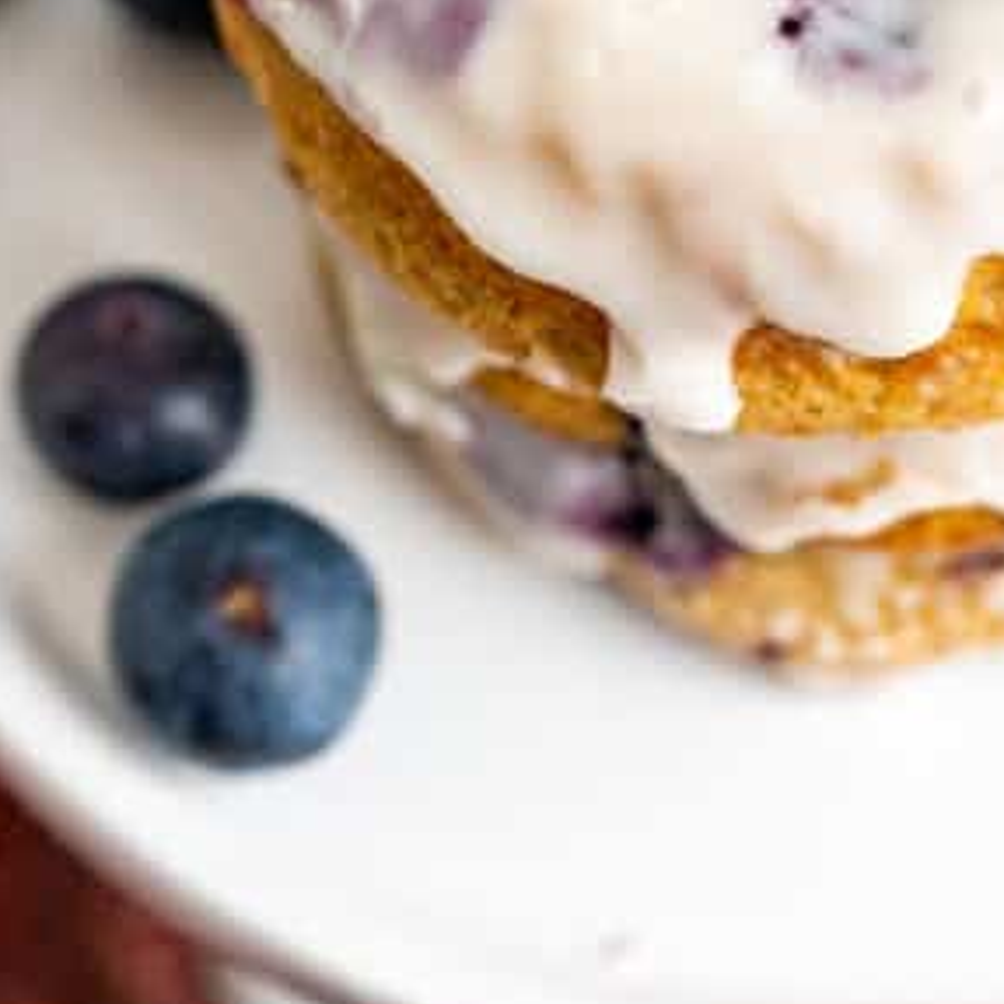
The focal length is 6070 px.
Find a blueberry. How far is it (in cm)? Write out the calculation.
Position in the image: (243, 631)
Edge pixels: (134, 540), (344, 718)
Apparent span = √((344 - 134)² + (718 - 540)²) = 275 px
True span ≈ 1.6 cm
Depth = focal length · true span / apparent span = 6070 · 1.6 / 275 = 35.3 cm
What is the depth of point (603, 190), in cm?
32.1
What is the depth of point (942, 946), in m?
0.352
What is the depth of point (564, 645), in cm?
36.4
